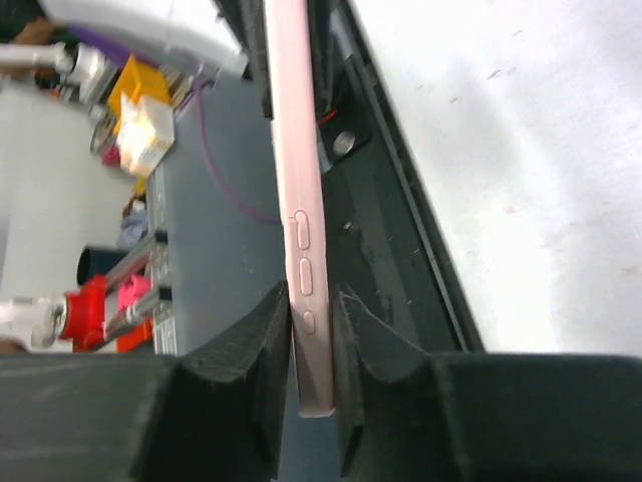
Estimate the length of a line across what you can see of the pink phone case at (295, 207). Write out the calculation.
Physical size ≈ 1.3 cm
Endpoints: (280, 209), (322, 206)
Apparent size = √((322 − 280)² + (209 − 206)²) = 42 px
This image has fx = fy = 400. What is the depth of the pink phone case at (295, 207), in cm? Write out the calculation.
Distance from the camera = focal length × physical size ÷ apparent size = 400 × 1.3 ÷ 42 = 12.4 cm
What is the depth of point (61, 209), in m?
2.30
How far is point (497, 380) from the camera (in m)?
0.03
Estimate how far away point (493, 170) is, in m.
0.37
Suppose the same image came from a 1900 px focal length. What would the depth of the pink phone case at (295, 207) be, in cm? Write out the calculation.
Distance from the camera = focal length × physical size ÷ apparent size = 1900 × 1.3 ÷ 42 = 58.8 cm
